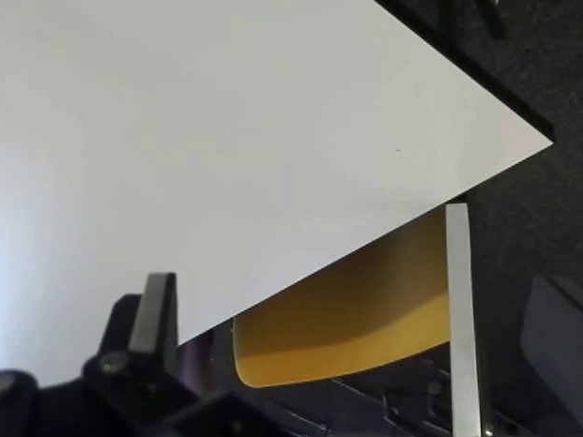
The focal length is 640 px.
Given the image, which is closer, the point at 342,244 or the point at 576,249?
the point at 342,244

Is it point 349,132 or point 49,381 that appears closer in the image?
point 349,132

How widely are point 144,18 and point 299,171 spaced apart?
231mm

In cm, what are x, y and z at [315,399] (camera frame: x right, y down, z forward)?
(10.8, 84.7, 304.4)

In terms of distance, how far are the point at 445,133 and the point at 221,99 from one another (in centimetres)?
21.7

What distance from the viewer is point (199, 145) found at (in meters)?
0.680

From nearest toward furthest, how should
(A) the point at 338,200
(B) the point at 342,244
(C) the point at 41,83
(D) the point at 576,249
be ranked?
1. (C) the point at 41,83
2. (A) the point at 338,200
3. (B) the point at 342,244
4. (D) the point at 576,249

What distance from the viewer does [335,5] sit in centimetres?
52.8

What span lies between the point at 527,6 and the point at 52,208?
1033 mm

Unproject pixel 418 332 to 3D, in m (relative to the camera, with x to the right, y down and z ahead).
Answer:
(0.177, 0.162, 0.938)

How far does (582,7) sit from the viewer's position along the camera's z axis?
133.6cm

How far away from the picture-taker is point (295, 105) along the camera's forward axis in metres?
0.620

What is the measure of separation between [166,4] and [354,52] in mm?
167

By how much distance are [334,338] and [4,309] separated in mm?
560

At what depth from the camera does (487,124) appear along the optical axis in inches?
24.25

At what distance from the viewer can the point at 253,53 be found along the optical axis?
22.64 inches

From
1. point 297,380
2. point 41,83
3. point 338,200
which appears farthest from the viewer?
point 297,380

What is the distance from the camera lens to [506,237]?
192.8 centimetres

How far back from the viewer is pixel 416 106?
1.992 ft

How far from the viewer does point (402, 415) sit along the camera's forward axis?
2.999 m

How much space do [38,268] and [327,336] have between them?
46.8 centimetres

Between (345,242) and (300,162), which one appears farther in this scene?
(345,242)

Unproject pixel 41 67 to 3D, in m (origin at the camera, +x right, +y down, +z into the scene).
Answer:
(-0.248, -0.151, 0.615)
